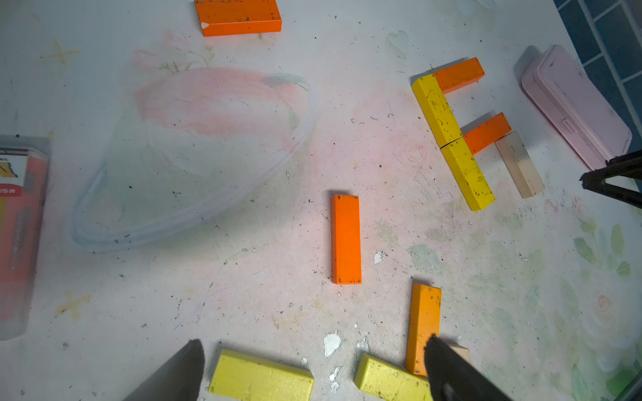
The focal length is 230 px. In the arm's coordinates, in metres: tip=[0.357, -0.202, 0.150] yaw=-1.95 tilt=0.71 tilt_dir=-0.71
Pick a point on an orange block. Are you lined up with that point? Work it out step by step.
Orange block: at (346, 227)
Spot straight below the gripper: (278, 293)
Offset right in the image: about 0.067 m
Offset up in the image: about 0.061 m
Image right, in the arm's axes = (cos(yaw), sin(yaw)) = (cos(-1.95), sin(-1.95)) = (-0.370, -0.929)
Image up, in the arm's axes = (-sin(yaw), cos(yaw)) = (0.929, -0.370)
Move = offset right * image right + offset up * image up = 0.067 * (-0.370, -0.929) + 0.061 * (0.929, -0.370) = (0.032, -0.085) m
Goal = tip + move = (0.357, -0.202) + (0.032, -0.085) = (0.389, -0.287) m
Length of the move = sqrt(0.032^2 + (-0.085)^2) = 0.091 m
Lined up (within 0.02 m)? 0.091 >= 0.02, so no
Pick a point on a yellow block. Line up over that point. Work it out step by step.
Yellow block: at (458, 155)
Spot straight below the gripper: (278, 293)
Offset right in the image: about 0.222 m
Offset up in the image: about 0.153 m
Image right, in the arm's axes = (cos(yaw), sin(yaw)) = (cos(-1.95), sin(-1.95)) = (-0.370, -0.929)
Image up, in the arm's axes = (-sin(yaw), cos(yaw)) = (0.929, -0.370)
Move = offset right * image right + offset up * image up = 0.222 * (-0.370, -0.929) + 0.153 * (0.929, -0.370) = (0.060, -0.263) m
Goal = tip + move = (0.357, -0.202) + (0.060, -0.263) = (0.417, -0.465) m
Length of the move = sqrt(0.060^2 + (-0.263)^2) = 0.270 m
Lined up before the move (within 0.02 m)? 0.270 >= 0.02, so no
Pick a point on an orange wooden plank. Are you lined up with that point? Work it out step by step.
Orange wooden plank: at (496, 128)
Spot straight below the gripper: (278, 293)
Offset right in the image: about 0.291 m
Offset up in the image: about 0.196 m
Image right, in the arm's axes = (cos(yaw), sin(yaw)) = (cos(-1.95), sin(-1.95)) = (-0.370, -0.929)
Image up, in the arm's axes = (-sin(yaw), cos(yaw)) = (0.929, -0.370)
Move = offset right * image right + offset up * image up = 0.291 * (-0.370, -0.929) + 0.196 * (0.929, -0.370) = (0.074, -0.343) m
Goal = tip + move = (0.357, -0.202) + (0.074, -0.343) = (0.431, -0.545) m
Length of the move = sqrt(0.074^2 + (-0.343)^2) = 0.351 m
Lined up (within 0.02 m)? 0.351 >= 0.02, so no
